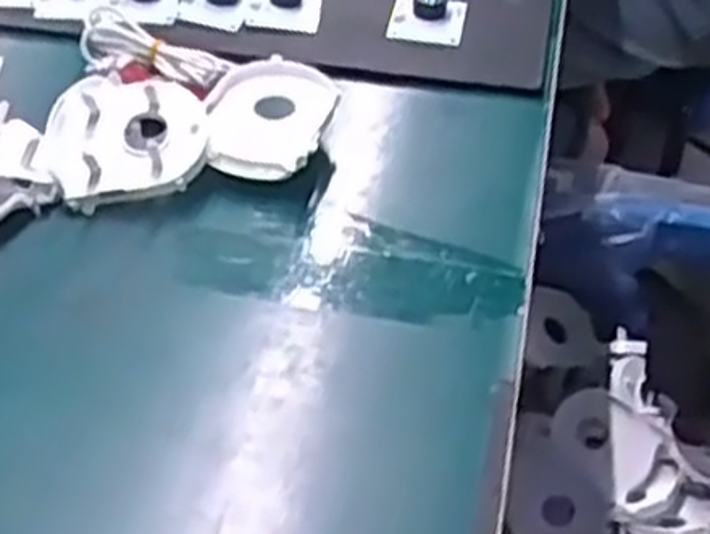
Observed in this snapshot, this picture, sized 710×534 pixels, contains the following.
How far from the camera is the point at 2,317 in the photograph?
0.520 m

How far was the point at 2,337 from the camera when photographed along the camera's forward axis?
508 millimetres

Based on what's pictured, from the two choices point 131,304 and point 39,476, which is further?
point 131,304

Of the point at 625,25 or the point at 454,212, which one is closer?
the point at 454,212

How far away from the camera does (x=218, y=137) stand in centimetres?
59.1

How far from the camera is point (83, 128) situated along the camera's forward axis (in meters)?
0.585

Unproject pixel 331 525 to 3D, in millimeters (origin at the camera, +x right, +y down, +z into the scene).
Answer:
(-9, 103, 455)

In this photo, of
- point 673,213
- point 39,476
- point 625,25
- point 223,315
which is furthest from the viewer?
point 625,25

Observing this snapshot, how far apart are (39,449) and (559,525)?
1.510ft

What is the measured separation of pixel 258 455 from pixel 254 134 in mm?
192

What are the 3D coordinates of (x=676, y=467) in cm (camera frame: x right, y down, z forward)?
(23.3, 14.5, 84.1)

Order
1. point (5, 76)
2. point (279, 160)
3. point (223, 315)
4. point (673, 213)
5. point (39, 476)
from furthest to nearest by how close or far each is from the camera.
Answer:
point (673, 213), point (5, 76), point (279, 160), point (223, 315), point (39, 476)

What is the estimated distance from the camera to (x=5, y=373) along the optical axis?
0.492 meters

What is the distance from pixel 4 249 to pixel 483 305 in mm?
237

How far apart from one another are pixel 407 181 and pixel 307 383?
0.141 m

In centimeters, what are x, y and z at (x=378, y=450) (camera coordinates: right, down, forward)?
(1.0, 7.8, 48.4)

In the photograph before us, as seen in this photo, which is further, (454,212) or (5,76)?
(5,76)

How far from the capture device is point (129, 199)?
22.55 inches

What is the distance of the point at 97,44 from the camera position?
0.658 meters

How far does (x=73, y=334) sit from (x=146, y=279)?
49 mm

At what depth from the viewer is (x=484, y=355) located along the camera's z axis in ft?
1.721

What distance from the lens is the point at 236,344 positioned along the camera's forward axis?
0.516 meters

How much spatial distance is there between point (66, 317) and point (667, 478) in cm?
48.7
